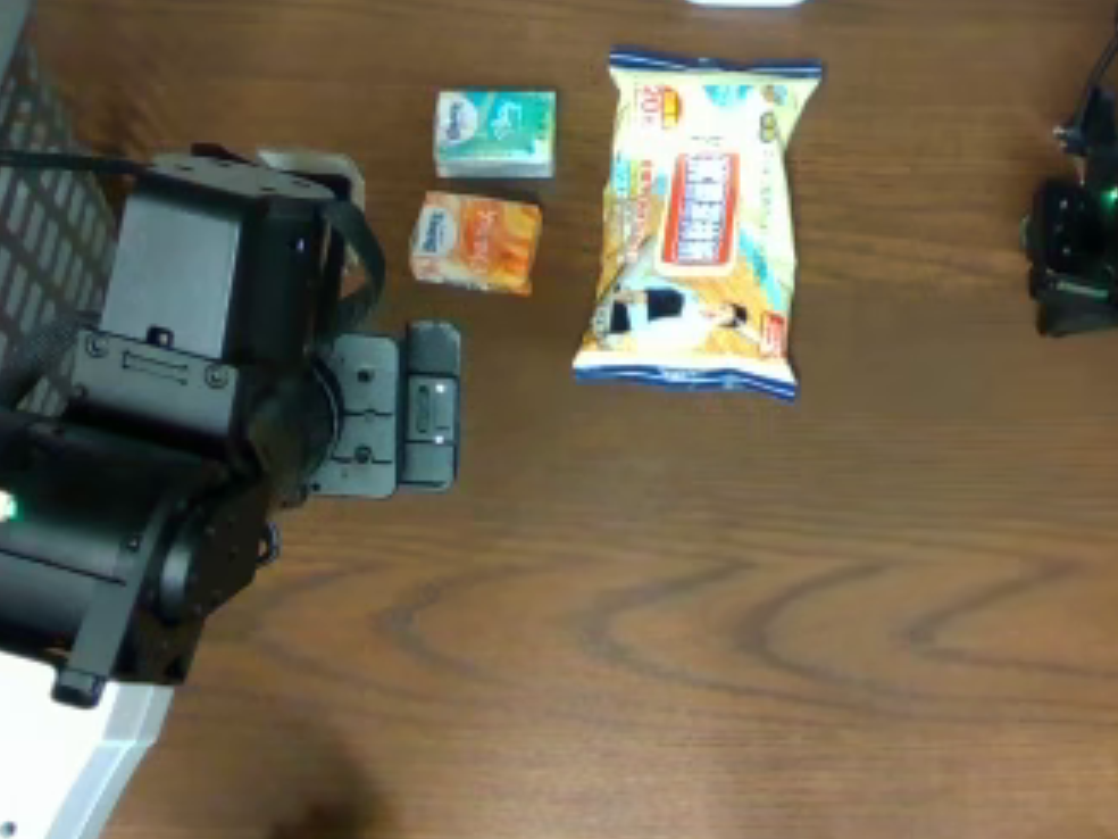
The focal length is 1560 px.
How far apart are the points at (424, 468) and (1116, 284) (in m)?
0.421
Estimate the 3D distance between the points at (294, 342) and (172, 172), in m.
0.066
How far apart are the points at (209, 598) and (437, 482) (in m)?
0.180
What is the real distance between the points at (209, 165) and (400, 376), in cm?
12.5
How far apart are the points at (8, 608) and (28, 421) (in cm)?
5.4
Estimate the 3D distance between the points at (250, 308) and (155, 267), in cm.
3.2
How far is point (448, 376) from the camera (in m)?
0.617
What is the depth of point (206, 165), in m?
0.492
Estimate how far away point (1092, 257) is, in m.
0.855
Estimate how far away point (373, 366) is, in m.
0.590
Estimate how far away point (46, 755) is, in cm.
40.1
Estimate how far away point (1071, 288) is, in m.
0.853
